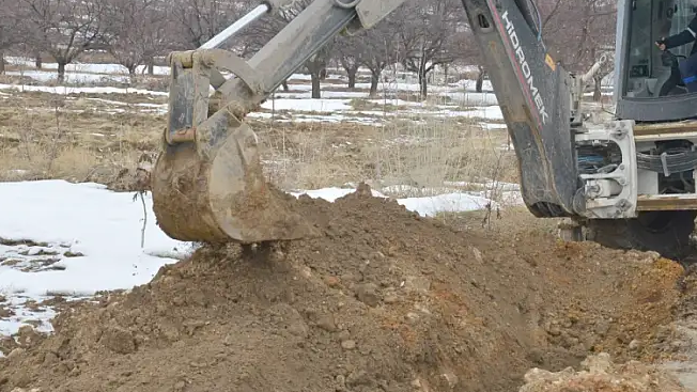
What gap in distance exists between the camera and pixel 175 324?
590 centimetres

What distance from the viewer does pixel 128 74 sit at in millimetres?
41511

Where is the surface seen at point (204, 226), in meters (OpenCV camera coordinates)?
(-0.78, 0.17, 5.82)

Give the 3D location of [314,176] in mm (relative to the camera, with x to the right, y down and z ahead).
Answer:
(-412, -235, 13097)

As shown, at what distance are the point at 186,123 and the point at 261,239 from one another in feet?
2.61

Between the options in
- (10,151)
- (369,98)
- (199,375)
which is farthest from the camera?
(369,98)

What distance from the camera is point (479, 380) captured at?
657cm

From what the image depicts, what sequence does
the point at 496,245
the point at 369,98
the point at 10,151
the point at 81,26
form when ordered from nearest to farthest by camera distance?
the point at 496,245 < the point at 10,151 < the point at 369,98 < the point at 81,26

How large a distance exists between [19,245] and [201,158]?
3.95 meters

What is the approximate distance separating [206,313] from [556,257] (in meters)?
3.99

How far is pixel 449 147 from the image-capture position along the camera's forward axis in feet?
48.9

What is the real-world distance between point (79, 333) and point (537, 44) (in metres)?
4.47

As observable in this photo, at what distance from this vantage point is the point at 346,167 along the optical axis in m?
15.4

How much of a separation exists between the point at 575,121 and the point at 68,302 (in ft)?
14.4

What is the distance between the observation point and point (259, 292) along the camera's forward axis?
6.18 meters

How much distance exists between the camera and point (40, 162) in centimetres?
1337

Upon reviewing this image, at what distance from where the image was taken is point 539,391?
498 centimetres

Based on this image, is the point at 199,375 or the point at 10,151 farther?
the point at 10,151

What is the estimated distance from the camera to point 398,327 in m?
6.33

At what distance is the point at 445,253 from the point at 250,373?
283 cm

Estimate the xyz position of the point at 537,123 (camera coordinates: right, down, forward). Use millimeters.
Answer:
(1539, -593, 8606)

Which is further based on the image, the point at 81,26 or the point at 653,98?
the point at 81,26

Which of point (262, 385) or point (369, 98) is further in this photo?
point (369, 98)
